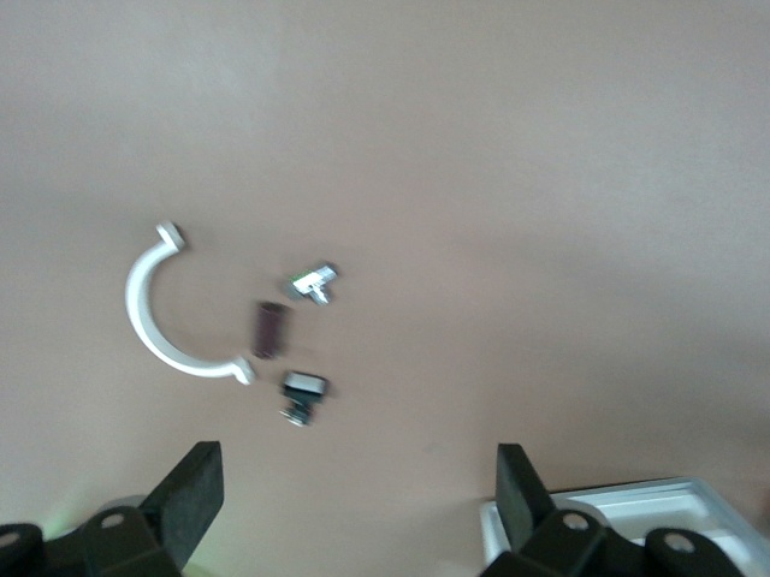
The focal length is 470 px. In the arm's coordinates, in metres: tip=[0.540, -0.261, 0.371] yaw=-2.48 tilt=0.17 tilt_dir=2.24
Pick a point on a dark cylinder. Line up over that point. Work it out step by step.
Dark cylinder: pixel (270, 328)
Going straight down, the gripper lands at: (379, 264)
Error right in the picture ≈ -0.123 m
Error up in the picture ≈ -0.067 m
Picture right, in the arm's axes = (cos(yaw), sin(yaw)) = (cos(-2.48), sin(-2.48)) = (-0.789, -0.614)
Picture up, in the arm's axes = (-sin(yaw), cos(yaw)) = (0.614, -0.789)
Move = error right × picture right + error up × picture up = -0.123 × (-0.789, -0.614) + (-0.067) × (0.614, -0.789) = (0.056, 0.128) m
Goal = tip + move = (0.540, -0.261) + (0.056, 0.128) = (0.596, -0.133) m
Distance to move = √(0.056² + 0.128²) = 0.140 m
Lined up to begin with (within 0.02 m)? 0.140 ≥ 0.02, so no
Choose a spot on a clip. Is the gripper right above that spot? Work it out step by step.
Clip: pixel (301, 394)
Going straight down, the gripper lands at: (379, 264)
Error right in the picture ≈ -0.092 m
Error up in the picture ≈ -0.146 m
Picture right, in the arm's axes = (cos(yaw), sin(yaw)) = (cos(-2.48), sin(-2.48)) = (-0.789, -0.614)
Picture up, in the arm's axes = (-sin(yaw), cos(yaw)) = (0.614, -0.789)
Move = error right × picture right + error up × picture up = -0.092 × (-0.789, -0.614) + (-0.146) × (0.614, -0.789) = (-0.017, 0.172) m
Goal = tip + move = (0.540, -0.261) + (-0.017, 0.172) = (0.523, -0.089) m
Distance to move = √((-0.017)² + 0.172²) = 0.173 m
Lined up (within 0.02 m)? 0.173 ≥ 0.02, so no
